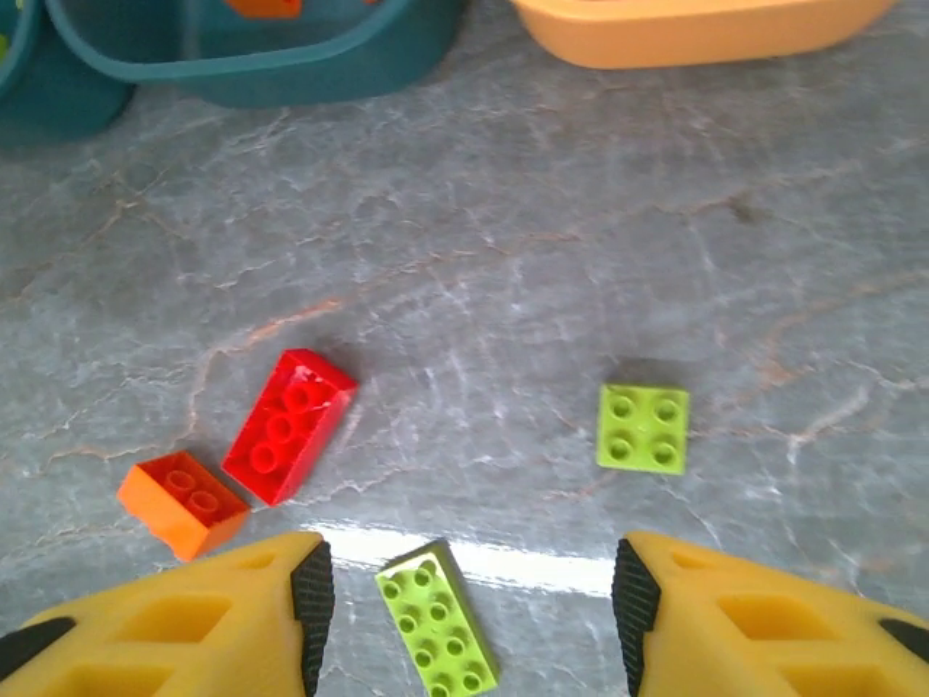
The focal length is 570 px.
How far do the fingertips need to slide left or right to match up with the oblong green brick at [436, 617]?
Left: 1.5 cm
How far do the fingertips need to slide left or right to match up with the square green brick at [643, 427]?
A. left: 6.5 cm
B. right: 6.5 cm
B
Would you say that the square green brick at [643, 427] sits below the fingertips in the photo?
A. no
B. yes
A
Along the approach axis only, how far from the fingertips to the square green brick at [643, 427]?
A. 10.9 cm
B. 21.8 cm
A
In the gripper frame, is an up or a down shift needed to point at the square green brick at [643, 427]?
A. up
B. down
B
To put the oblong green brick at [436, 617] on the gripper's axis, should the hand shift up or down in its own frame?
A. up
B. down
B
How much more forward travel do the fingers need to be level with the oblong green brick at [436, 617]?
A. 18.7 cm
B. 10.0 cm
B
